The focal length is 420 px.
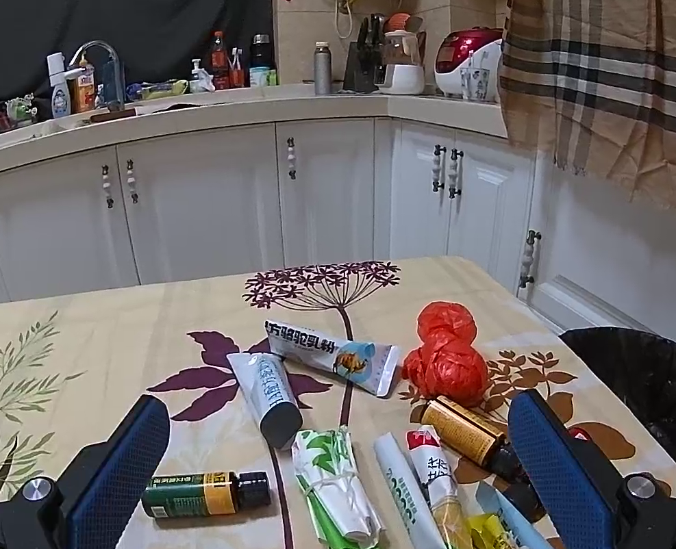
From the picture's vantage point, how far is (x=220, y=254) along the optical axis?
46.43 inches

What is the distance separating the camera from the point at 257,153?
1.101 meters

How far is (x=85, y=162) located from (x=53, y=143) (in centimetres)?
10.8

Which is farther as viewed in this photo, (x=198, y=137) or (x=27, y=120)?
(x=27, y=120)

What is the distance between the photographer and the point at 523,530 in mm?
162

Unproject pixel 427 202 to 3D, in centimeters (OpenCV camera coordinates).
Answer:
(24.1, -19.3, 110.4)

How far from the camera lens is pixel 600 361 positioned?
1.544 ft

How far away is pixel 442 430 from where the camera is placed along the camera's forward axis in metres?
0.236

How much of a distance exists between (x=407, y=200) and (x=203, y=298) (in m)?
0.891

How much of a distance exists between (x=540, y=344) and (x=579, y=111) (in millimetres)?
414

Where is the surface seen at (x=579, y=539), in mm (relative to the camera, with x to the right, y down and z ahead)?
(50, 54, 63)

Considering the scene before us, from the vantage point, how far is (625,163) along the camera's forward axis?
46.3 cm

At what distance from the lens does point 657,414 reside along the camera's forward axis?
432mm

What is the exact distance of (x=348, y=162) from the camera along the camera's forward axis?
1.202 meters

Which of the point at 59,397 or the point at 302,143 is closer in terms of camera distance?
the point at 59,397

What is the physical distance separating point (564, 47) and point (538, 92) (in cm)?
9.8

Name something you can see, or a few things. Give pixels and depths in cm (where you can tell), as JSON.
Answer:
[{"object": "brown bottle", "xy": [469, 429], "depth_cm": 22.6}, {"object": "red plastic bag", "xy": [446, 364], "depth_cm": 25.5}, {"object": "green bottle", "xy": [205, 495], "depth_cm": 18.8}, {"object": "bin", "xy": [647, 391], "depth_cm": 44.8}, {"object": "green-white packet", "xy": [339, 494], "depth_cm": 18.7}, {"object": "sink", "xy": [53, 126]}]

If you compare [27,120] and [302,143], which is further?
[27,120]
